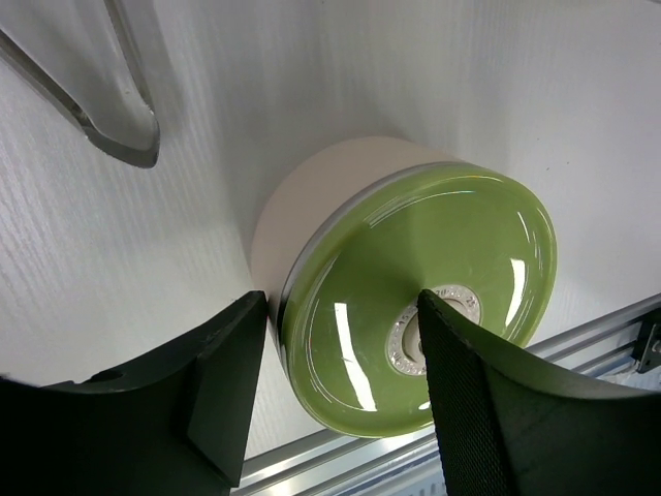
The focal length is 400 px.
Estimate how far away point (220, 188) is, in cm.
17.2
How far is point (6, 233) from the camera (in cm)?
14.9
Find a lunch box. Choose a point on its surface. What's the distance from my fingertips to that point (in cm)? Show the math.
Where the fingertips would meet: at (338, 300), depth: about 14.9 cm
Lunch box: at (301, 202), depth: about 15.4 cm
Forward = object depth - fingertip depth = 15.4 - 14.9 = 0.5 cm
Right of the fingertips: about -1.4 cm
Down from the fingertips: about -3.7 cm
Distance = sqrt(forward^2 + right^2 + down^2) = sqrt(0.5^2 + (-1.4)^2 + (-3.7)^2) = 4.0 cm
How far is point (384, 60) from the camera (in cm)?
17.5
